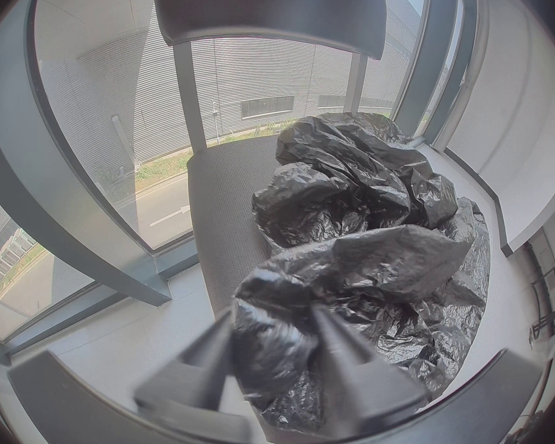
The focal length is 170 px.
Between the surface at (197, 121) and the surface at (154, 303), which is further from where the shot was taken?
the surface at (154, 303)
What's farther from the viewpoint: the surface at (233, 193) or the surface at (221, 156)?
the surface at (221, 156)
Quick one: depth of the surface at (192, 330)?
approx. 43.7 centimetres
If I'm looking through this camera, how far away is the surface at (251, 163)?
approx. 22.9 centimetres
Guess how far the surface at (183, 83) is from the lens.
approx. 17.7 centimetres
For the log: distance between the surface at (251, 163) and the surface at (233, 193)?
approx. 6.4 centimetres
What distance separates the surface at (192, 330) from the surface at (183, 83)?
approx. 62.2 centimetres
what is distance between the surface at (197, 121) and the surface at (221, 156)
approx. 8.5 centimetres
